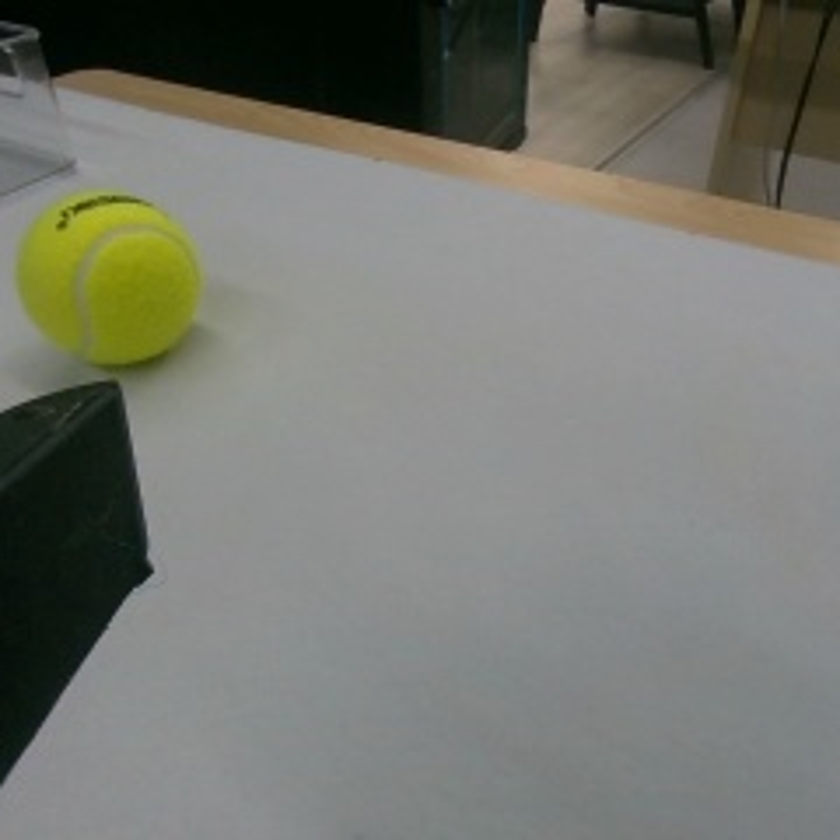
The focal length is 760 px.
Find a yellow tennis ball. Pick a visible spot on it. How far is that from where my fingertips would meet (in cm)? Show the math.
Where the fingertips would meet: at (520, 464), depth ≈ 11.2 cm
Yellow tennis ball: at (110, 260), depth ≈ 27.3 cm
Forward = object depth - fingertip depth = 27.3 - 11.2 = 16.1 cm
Right of the fingertips ≈ -13.5 cm
Down from the fingertips ≈ -6.4 cm
Distance = √(forward² + right² + down²) = √(16.1² + (-13.5)² + (-6.4)²) = 22.0 cm
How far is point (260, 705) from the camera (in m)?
0.198
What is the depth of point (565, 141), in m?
2.458
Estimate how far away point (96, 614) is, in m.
0.078
